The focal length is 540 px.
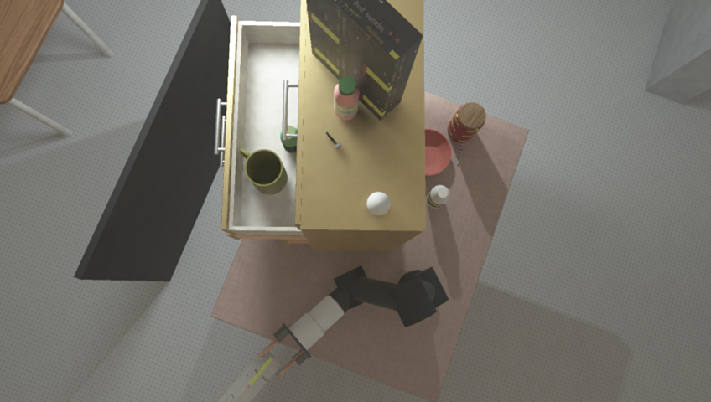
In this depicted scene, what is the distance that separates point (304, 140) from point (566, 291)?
1616 mm

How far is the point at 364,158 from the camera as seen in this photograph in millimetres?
1028

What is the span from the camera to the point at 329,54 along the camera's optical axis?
0.977m

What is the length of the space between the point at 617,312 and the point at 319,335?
1400mm

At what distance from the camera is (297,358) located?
146.7 centimetres

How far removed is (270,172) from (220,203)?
3.435 feet

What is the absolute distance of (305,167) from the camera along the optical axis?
40.24 inches

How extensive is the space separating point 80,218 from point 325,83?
1610 mm

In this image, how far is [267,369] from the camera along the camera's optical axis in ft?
4.608

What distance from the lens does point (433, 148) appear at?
1686 mm

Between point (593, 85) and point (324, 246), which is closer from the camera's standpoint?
point (324, 246)

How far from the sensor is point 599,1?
2.439 m

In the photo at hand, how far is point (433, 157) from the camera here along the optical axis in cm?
168.2

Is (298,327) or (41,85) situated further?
(41,85)

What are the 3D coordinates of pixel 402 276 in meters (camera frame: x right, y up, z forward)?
(0.138, -0.224, 1.611)

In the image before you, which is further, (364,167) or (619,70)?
(619,70)

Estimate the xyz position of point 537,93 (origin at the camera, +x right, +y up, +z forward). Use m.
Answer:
(0.787, 0.467, 2.363)
